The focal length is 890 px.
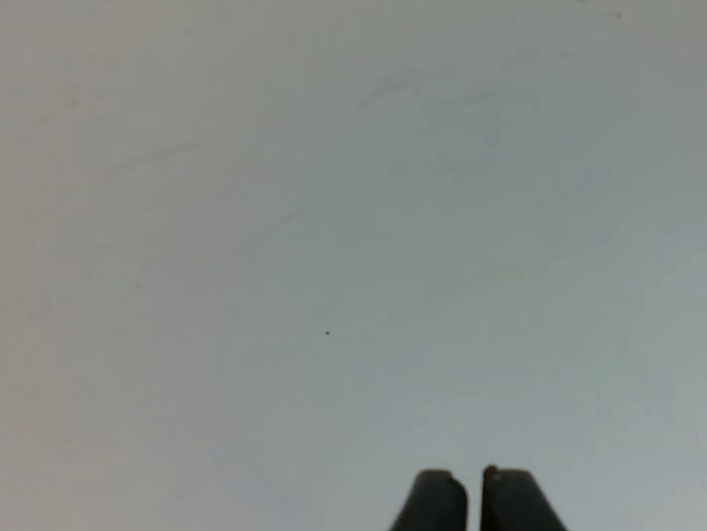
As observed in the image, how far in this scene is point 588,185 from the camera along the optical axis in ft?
0.929

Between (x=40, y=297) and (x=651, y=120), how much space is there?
193mm

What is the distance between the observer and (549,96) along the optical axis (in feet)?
0.915

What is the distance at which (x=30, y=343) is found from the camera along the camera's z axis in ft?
0.861

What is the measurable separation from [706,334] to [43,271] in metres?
0.209

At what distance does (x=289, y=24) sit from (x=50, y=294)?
10.2cm

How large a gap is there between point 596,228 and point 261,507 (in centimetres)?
13.7

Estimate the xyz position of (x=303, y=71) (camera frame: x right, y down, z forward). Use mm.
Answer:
(-14, -56, 267)

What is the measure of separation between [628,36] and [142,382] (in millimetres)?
183

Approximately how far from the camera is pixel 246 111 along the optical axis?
0.266 metres

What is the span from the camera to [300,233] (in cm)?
27.1

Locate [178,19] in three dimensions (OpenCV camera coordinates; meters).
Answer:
(-0.048, -0.068, 0.261)

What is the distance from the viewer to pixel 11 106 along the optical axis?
257mm

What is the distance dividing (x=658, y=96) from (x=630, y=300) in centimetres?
6.7

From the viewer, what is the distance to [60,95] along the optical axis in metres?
0.258

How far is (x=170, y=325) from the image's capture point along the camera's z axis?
268mm

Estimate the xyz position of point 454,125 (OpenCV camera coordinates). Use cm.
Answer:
(3.1, -4.3, 27.5)

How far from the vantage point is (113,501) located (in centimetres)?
27.0
